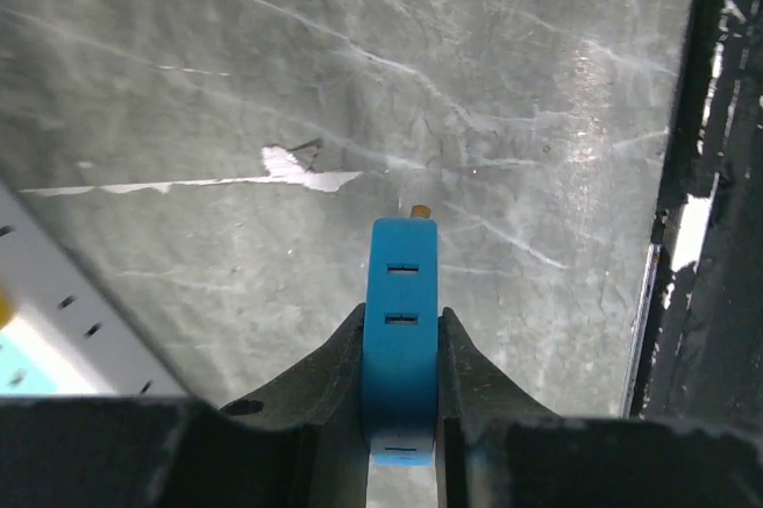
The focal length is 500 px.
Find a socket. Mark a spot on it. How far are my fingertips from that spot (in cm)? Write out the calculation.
Where the fingertips would meet: at (409, 315), depth ≈ 14.9 cm
Socket: at (401, 280), depth ≈ 11.5 cm
Ahead = object depth − fingertip depth = 11.5 − 14.9 = -3.4 cm
Right of the fingertips ≈ 0.0 cm
Down from the fingertips ≈ -1.2 cm
Distance = √(ahead² + right² + down²) = √((-3.4)² + 0.0² + (-1.2)²) = 3.6 cm
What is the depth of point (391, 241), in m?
0.12
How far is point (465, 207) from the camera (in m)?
0.17
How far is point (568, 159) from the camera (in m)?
0.17
